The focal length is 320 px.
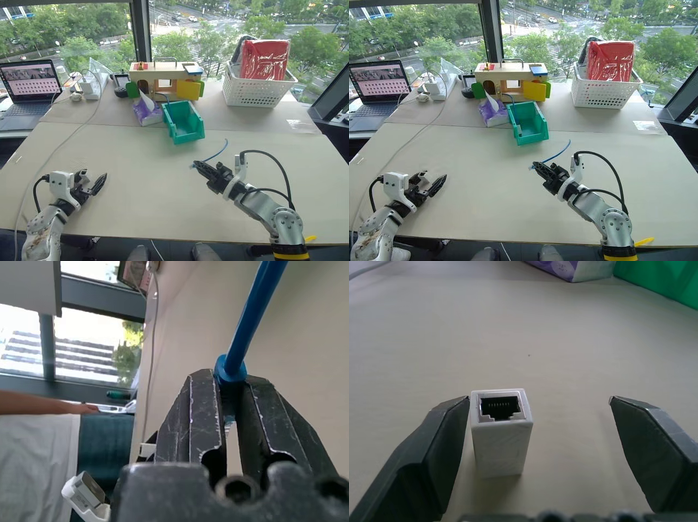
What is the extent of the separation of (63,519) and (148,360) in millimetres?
475

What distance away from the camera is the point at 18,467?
80.1 cm

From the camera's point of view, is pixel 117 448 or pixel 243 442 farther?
pixel 117 448

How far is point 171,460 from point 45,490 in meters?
0.849

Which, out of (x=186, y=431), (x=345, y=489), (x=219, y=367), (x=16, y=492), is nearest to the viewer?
(x=345, y=489)

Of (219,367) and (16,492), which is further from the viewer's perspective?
(16,492)

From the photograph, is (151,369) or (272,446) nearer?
(272,446)

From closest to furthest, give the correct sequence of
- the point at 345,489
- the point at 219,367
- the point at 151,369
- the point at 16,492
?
1. the point at 345,489
2. the point at 219,367
3. the point at 151,369
4. the point at 16,492

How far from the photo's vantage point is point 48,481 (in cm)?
81.5

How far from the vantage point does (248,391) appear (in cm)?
8.2

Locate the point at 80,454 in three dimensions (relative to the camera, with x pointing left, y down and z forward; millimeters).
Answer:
(242, 163, 835)

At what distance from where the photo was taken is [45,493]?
32.04 inches

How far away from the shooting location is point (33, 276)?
4.147ft

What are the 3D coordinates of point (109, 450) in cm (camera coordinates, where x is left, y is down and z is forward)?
(16.6, 15.4, 83.9)

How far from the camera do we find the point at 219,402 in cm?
7.6

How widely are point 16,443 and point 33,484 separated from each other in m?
0.110

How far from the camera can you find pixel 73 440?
840 mm

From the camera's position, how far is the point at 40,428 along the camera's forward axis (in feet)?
2.754

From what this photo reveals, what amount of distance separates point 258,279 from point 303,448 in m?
0.040

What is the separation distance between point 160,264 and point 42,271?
2.554ft

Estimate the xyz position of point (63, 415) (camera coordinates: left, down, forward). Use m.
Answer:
(0.299, 0.065, 0.874)

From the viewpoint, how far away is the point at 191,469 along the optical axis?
51 mm
